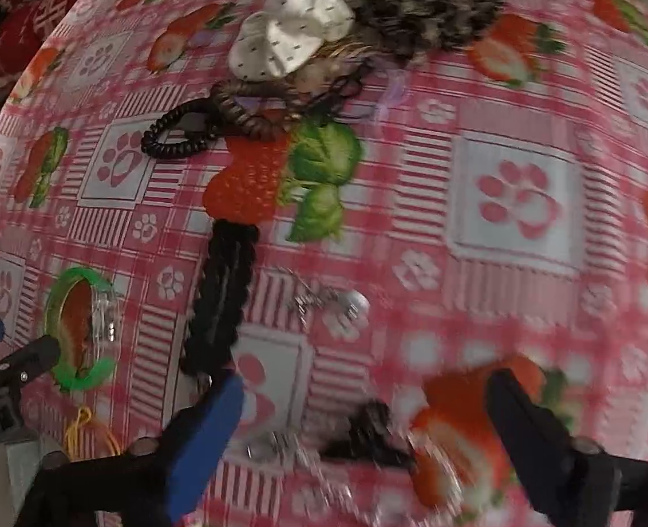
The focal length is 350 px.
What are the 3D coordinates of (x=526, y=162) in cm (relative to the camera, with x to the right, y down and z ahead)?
(10.8, -5.7, 16.3)

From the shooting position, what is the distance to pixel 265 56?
0.185 m

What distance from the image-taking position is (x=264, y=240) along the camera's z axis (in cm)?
17.9

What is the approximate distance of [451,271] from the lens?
6.24 inches

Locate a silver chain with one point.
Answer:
(338, 486)

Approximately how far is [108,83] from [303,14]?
0.204 metres

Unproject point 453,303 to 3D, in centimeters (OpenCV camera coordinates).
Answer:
(6.0, 1.8, 15.5)

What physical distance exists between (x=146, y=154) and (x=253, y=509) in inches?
8.80

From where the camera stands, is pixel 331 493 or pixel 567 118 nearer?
pixel 331 493

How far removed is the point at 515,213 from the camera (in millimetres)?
158

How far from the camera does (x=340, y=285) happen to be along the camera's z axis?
6.57 inches

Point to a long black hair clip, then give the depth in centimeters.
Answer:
(217, 303), 16.9 centimeters

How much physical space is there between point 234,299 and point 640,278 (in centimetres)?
21.8

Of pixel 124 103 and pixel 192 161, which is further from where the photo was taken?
pixel 124 103

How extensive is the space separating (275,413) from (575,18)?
0.362 metres

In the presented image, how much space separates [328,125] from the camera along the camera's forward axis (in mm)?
189

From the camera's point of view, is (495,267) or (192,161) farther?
(192,161)

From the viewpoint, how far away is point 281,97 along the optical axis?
188mm

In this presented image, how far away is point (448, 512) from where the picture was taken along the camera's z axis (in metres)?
0.130
